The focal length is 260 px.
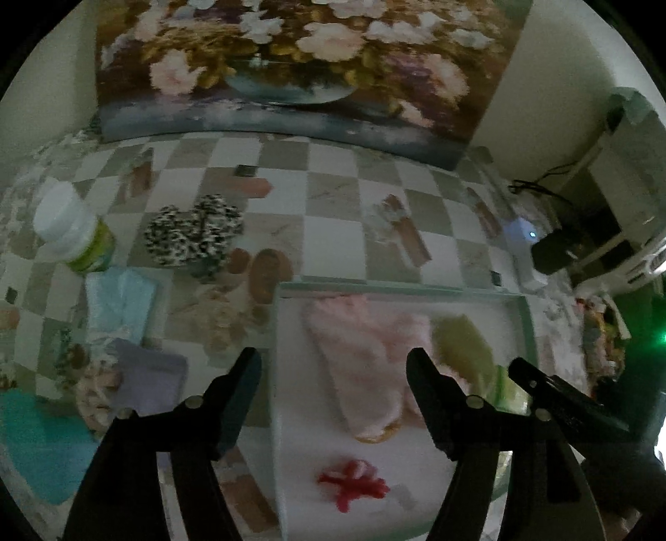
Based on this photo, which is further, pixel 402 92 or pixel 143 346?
pixel 402 92

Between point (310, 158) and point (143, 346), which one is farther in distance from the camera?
point (310, 158)

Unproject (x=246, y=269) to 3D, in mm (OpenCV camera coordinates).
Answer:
(-79, -15, 227)

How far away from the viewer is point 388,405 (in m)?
0.145

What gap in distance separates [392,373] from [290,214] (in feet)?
0.613

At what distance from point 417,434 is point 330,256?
0.192 meters

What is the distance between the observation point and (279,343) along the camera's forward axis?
0.674 feet

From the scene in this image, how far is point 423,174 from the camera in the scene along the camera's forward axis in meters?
0.340

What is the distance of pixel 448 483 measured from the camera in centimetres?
18.3

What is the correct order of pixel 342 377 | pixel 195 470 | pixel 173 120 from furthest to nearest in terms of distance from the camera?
pixel 173 120
pixel 342 377
pixel 195 470

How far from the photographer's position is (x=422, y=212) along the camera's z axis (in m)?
0.303

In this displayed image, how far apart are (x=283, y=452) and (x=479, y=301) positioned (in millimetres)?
259

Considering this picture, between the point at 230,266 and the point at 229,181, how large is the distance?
0.362ft

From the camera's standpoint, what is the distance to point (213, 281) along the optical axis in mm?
217

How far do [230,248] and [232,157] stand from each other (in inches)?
5.35

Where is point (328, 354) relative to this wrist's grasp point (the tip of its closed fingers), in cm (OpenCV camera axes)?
(-0.2, 1.8, 6.0)

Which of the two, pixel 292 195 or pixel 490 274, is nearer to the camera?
pixel 292 195

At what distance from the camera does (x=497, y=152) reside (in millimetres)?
396

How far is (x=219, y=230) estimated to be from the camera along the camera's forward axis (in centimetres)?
21.3

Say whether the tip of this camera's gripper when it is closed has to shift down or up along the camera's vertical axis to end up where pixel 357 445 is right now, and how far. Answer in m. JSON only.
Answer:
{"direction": "down", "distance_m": 0.101}

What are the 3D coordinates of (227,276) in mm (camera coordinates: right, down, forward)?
(-96, -9, 221)

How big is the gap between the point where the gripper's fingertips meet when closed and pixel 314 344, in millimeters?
84

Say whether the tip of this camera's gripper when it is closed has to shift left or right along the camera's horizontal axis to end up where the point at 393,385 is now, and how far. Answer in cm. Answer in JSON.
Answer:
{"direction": "right", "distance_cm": 3.8}

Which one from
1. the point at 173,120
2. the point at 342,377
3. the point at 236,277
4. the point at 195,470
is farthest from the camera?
the point at 173,120

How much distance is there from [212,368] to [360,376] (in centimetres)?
12.2

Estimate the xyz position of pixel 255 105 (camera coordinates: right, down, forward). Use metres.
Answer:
(-0.102, -0.242, 0.270)

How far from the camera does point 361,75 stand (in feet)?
0.802
